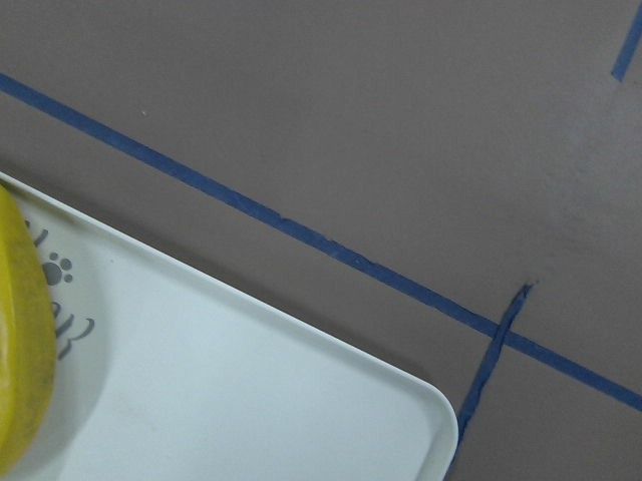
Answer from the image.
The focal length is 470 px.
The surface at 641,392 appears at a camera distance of 32.1 cm.
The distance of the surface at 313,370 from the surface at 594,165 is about 24.2 cm.
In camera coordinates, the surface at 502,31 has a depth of 32.9 cm.
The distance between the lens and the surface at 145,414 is 28.0 cm.
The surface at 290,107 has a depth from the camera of 30.7 cm.
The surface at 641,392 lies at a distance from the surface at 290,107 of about 30.9 cm.
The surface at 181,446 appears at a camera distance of 28.1 cm.
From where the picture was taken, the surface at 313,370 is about 29.3 cm away.
